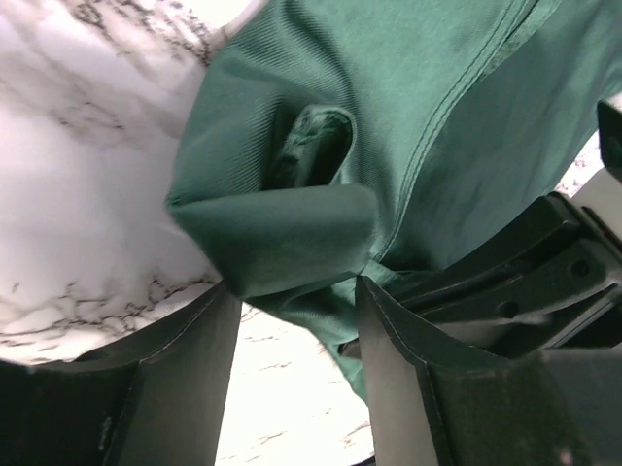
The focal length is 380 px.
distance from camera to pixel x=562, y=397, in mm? 32 millimetres.
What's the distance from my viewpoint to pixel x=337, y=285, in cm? 16.7 centimetres.
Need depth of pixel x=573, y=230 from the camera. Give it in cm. 16.5 centimetres.
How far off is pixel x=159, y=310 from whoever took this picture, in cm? 13.9 centimetres.
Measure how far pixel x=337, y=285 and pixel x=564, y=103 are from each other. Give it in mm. 176 millimetres.
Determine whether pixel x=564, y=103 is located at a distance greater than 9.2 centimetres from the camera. Yes.
